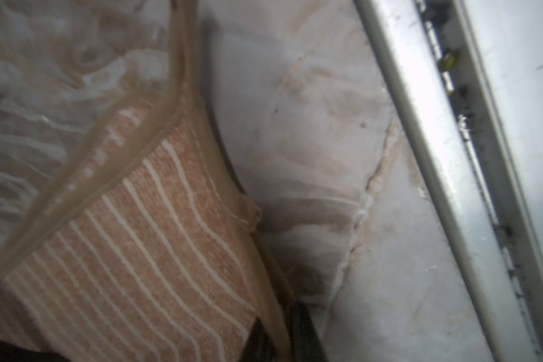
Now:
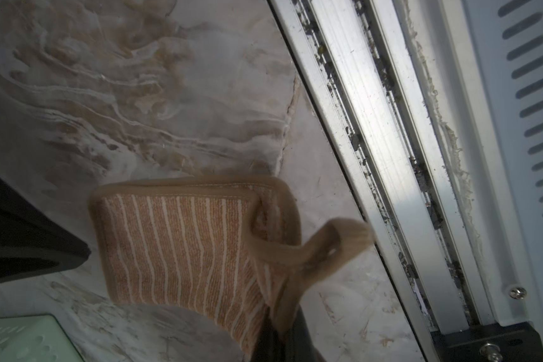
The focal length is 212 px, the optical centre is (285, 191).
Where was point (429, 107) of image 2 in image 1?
out of view
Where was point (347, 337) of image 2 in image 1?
out of view
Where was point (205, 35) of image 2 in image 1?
[208, 44]
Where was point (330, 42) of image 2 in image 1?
[487, 47]
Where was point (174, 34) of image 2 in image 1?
[152, 44]
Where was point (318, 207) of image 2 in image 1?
[411, 350]
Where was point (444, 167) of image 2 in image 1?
out of view
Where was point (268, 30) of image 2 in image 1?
[338, 28]
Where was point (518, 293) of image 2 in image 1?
out of view
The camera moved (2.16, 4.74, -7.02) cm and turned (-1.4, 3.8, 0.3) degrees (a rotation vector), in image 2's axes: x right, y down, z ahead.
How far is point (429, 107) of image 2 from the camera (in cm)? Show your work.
Same point in image 1: out of view, so can't triangulate
Estimated depth ≈ 13.1 cm
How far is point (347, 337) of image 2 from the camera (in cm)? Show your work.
Same point in image 1: out of view, so can't triangulate
Estimated depth ≈ 19.7 cm
